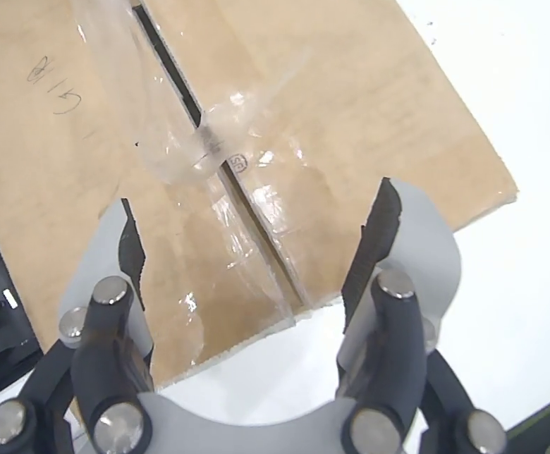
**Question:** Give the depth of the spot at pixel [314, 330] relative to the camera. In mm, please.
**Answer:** 327

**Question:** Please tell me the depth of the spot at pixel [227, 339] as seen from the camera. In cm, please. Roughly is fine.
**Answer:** 16

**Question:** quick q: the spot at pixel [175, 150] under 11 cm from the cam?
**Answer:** No.

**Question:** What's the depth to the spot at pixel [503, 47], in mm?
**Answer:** 343

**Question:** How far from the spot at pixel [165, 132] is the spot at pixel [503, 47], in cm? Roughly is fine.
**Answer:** 37

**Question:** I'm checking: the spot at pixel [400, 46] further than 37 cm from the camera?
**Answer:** No.

